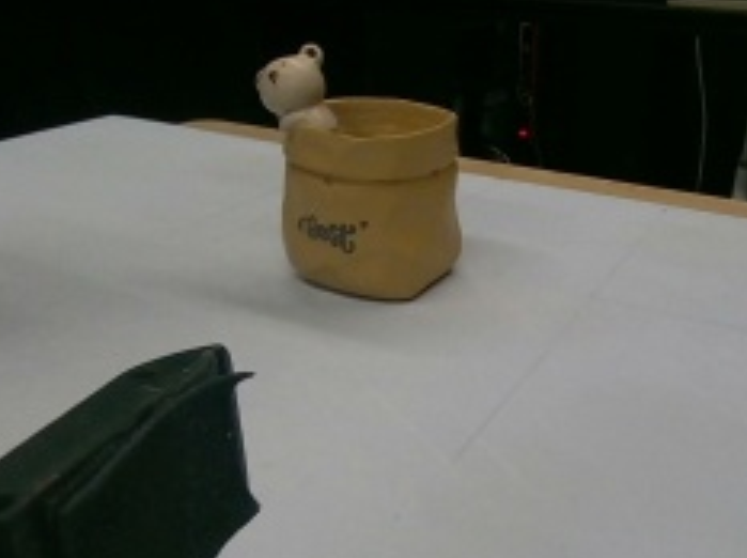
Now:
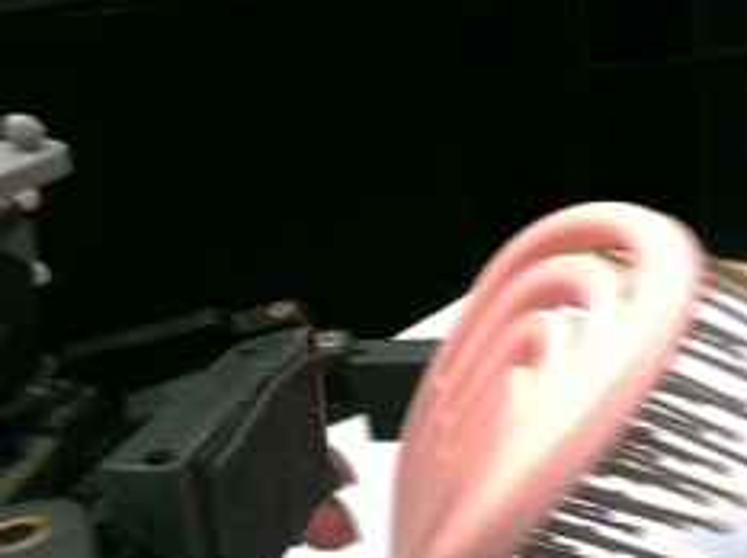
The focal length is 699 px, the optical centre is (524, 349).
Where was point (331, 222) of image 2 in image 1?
out of view
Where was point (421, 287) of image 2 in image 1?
hidden
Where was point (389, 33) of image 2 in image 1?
out of view
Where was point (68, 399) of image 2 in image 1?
moved
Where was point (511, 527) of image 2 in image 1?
moved
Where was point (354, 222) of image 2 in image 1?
out of view
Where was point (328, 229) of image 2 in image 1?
out of view
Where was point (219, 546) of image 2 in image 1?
on the gripper
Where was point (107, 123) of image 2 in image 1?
out of view
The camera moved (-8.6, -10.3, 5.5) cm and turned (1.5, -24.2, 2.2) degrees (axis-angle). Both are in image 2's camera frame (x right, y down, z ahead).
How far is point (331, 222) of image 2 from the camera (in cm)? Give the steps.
Same point in image 1: out of view, so can't triangulate
Depth ≈ 127.9 cm
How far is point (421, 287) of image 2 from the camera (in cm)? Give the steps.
Same point in image 1: hidden, so can't triangulate
Depth ≈ 145.1 cm
